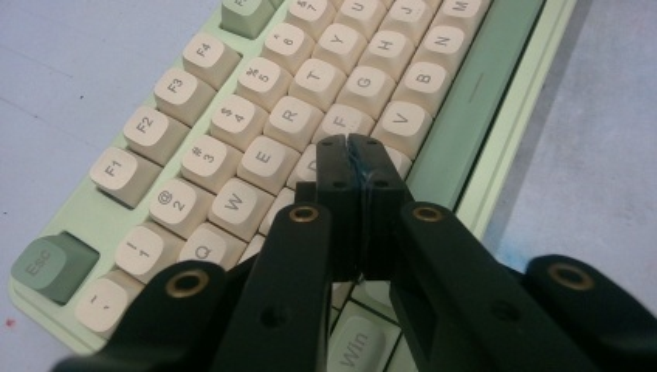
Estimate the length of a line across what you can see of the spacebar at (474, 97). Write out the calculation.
Real size ≈ 1.7 cm
Edges: (450, 87), (496, 107)
Size in pixels = √((496 − 450)² + (107 − 87)²) = 50 px
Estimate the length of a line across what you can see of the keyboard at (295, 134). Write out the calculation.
Real size ≈ 19.4 cm
Edges: (65, 204), (550, 58)
Size in pixels = √((550 − 65)² + (204 − 58)²) = 506 px
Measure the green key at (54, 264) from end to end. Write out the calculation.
Real size ≈ 2.0 cm
Edges: (26, 246), (81, 281)
Size in pixels = √((81 − 26)² + (281 − 246)²) = 65 px
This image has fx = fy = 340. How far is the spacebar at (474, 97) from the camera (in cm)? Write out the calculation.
Depth = focal length × real size ÷ size in pixels = 340 × 1.7 ÷ 50 = 11.6 cm
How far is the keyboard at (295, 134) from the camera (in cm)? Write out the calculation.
Depth = focal length × real size ÷ size in pixels = 340 × 19.4 ÷ 506 = 13.0 cm
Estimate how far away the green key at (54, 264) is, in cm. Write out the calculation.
Depth = focal length × real size ÷ size in pixels = 340 × 2.0 ÷ 65 = 10.5 cm
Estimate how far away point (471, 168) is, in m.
0.12
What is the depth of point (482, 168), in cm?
11.4
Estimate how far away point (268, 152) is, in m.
0.12
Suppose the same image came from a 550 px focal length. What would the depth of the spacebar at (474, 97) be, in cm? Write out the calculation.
Depth = focal length × real size ÷ size in pixels = 550 × 1.7 ÷ 50 = 18.7 cm
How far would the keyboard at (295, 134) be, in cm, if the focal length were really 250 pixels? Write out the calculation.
Depth = focal length × real size ÷ size in pixels = 250 × 19.4 ÷ 506 = 9.6 cm
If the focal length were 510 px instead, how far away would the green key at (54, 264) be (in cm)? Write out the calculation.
Depth = focal length × real size ÷ size in pixels = 510 × 2.0 ÷ 65 = 15.7 cm
